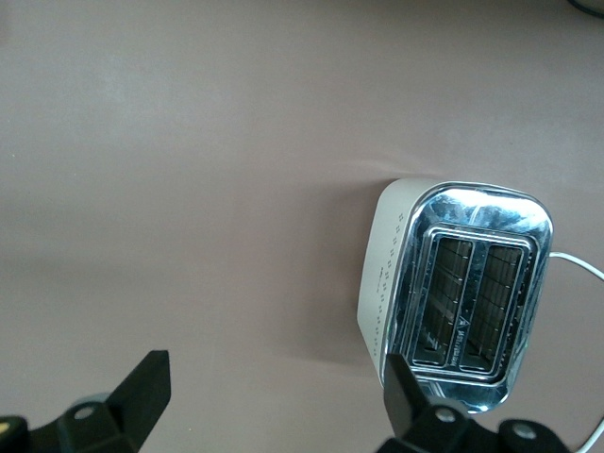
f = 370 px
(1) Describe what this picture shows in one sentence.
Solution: A white toaster with a shiny metal top and two slots sits on a plain greyish surface, with two black gripper fingers reaching in from the bottom edge.
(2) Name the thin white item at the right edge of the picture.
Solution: A power cord
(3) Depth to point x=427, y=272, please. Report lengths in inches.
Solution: 14.6 inches
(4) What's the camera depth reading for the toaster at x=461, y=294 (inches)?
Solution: 14.8 inches
